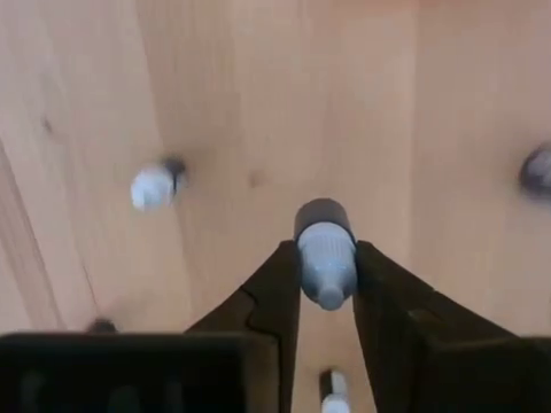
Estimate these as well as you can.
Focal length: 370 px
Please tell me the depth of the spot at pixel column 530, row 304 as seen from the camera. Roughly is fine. 23 cm
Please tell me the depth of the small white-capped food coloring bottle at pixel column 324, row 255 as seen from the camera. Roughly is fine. 10 cm
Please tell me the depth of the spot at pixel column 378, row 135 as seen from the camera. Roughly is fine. 20 cm
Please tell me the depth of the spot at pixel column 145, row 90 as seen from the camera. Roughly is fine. 20 cm
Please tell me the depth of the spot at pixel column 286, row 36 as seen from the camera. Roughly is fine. 19 cm
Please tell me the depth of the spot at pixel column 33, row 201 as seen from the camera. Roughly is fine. 23 cm
